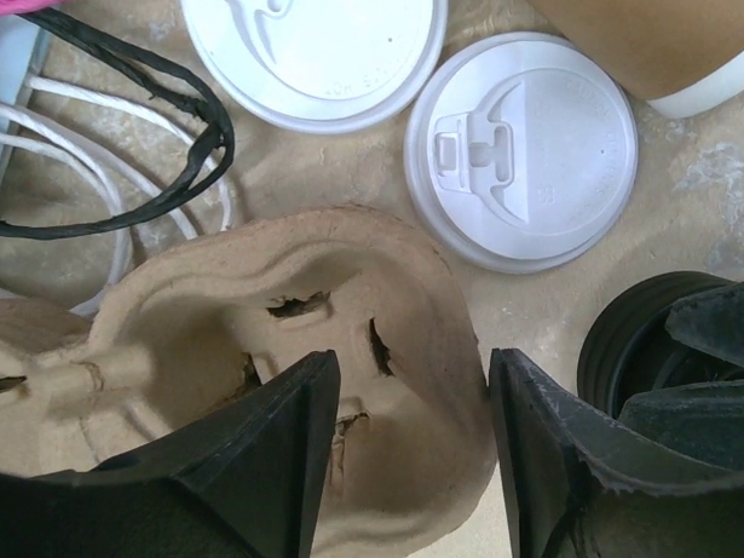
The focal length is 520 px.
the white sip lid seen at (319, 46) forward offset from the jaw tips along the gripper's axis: 0.091 m
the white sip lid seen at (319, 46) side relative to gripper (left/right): left
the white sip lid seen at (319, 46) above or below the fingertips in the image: above
